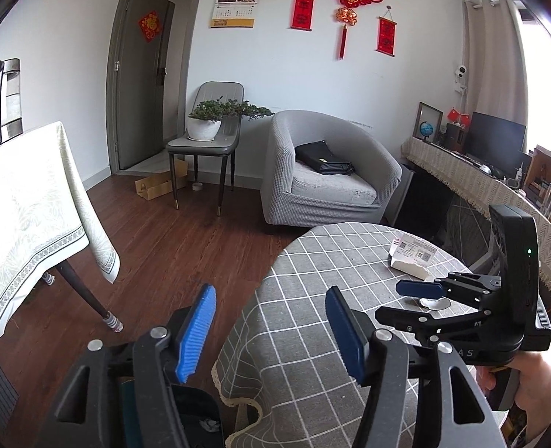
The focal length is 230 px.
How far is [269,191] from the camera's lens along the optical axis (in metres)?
1.141

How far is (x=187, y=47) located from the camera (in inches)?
48.40

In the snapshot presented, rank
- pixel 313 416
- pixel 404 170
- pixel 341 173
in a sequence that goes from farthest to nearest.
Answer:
pixel 404 170 > pixel 341 173 > pixel 313 416

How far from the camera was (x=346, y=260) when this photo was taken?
1.145ft

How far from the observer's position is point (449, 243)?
4.623 feet

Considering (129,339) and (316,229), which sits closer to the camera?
(316,229)

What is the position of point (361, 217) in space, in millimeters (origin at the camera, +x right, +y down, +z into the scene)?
(482, -37, 1206)

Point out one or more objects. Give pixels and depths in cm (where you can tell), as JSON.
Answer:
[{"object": "dark teal trash bin", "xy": [197, 426]}, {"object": "grey armchair", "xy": [326, 178], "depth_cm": 115.7}, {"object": "potted plant", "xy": [208, 123], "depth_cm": 123.1}, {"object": "cardboard box", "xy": [160, 184], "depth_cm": 148.1}, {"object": "round grey-checked table", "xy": [308, 282], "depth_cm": 29.8}]

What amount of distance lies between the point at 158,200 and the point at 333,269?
4.882 ft

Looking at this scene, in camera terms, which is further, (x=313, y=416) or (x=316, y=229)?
(x=316, y=229)

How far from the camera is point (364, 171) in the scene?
125.5 centimetres

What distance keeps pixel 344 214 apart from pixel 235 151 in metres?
0.949

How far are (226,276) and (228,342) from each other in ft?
2.290

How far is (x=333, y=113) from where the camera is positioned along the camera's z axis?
1.462 m

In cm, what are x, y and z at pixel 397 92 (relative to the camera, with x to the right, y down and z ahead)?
(91.6, -99.1, 131.1)

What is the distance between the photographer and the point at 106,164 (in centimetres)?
172.2

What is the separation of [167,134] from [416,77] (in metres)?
2.755

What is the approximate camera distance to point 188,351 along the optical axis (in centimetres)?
7.6
